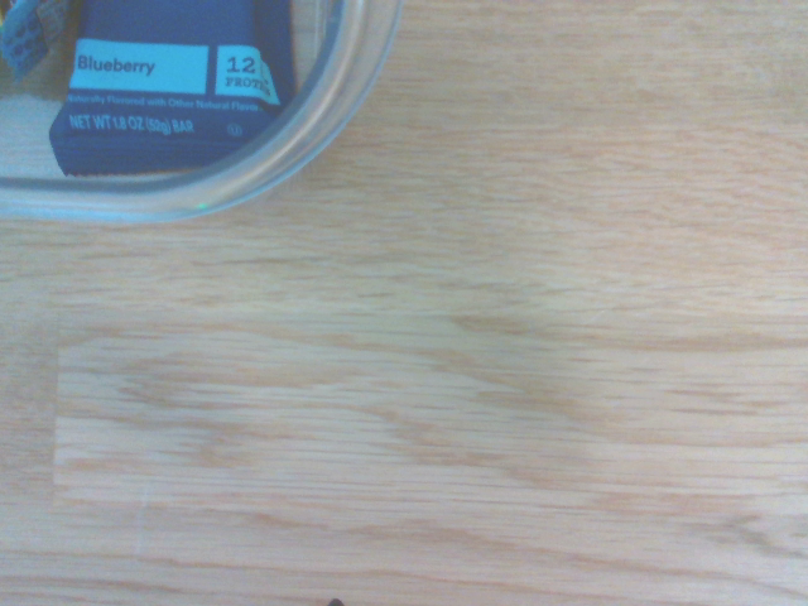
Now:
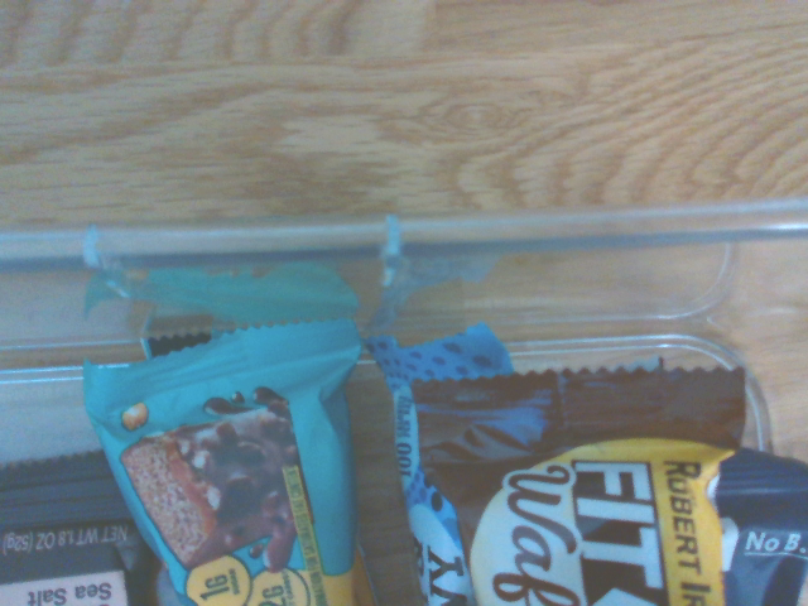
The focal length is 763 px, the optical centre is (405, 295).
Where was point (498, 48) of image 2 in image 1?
out of view
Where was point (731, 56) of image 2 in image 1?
out of view
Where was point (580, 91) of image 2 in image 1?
out of view
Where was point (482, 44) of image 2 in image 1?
out of view
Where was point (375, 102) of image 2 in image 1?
out of view
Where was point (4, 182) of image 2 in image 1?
out of view
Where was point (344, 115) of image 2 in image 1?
out of view
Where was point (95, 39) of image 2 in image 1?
out of view
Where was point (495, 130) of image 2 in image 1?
out of view
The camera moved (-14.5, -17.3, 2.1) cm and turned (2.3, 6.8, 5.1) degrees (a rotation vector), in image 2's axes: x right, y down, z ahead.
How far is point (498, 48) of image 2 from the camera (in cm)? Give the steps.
Match in image 1: out of view, so can't triangulate
Depth by eye ≈ 18.7 cm
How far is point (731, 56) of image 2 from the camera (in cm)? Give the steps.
Match in image 1: out of view, so can't triangulate
Depth by eye ≈ 19.4 cm
